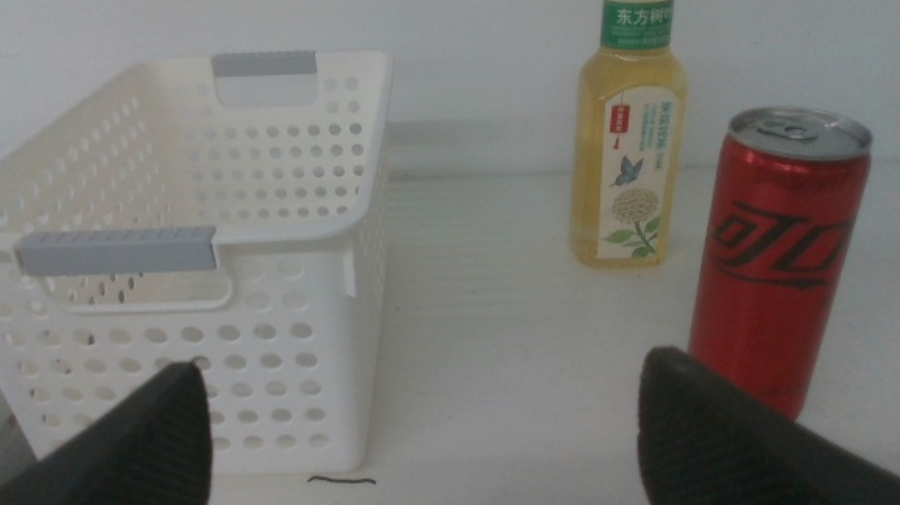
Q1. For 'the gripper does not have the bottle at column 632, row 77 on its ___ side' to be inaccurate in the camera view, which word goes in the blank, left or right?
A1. right

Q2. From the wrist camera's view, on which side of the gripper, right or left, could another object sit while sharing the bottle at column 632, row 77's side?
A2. right

